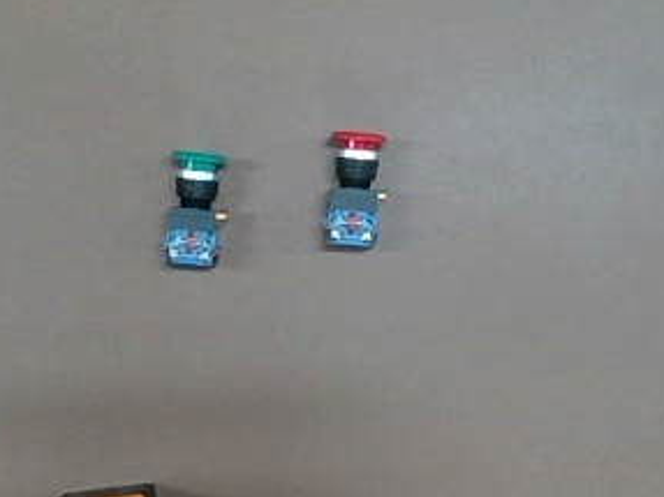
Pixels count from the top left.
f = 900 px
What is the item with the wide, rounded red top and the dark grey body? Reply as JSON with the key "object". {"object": "push-button switch"}
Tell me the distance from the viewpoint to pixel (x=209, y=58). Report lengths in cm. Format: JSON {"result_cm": 64.3}
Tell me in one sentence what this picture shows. Two push-button switches, one with a green cap and one with a red cap, lie on a plain grey-brown surface, with the edge of a dark object at the bottom left.
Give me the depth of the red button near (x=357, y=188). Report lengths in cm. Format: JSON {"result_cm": 62.4}
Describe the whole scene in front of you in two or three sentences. I see a mostly empty grey-brown surface with two mushroom-head push-button switches lying on their sides, the green-topped one to the left of the red-topped one. Each has a black collar, a dark grey body and a blue patterned end. Part of a dark object with some orange on it shows at the bottom left edge.
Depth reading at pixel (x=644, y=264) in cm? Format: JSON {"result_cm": 63.3}
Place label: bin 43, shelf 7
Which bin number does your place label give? Bin 43
